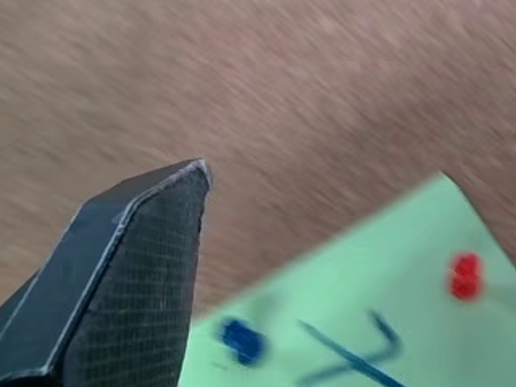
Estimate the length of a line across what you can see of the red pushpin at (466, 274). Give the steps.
True size ≈ 1.1 cm
Edges: (466, 253), (466, 300)
Size in the image = 300 - 253 = 47 px
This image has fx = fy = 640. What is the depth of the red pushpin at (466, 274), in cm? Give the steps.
Distance = focal length · true size / size in the image = 640 · 1.1 / 47 = 15.0 cm
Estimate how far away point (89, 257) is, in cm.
6.9
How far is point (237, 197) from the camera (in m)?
0.160
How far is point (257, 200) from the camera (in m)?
0.159
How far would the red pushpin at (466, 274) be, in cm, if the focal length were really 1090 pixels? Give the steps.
Distance = focal length · true size / size in the image = 1090 · 1.1 / 47 = 25.5 cm
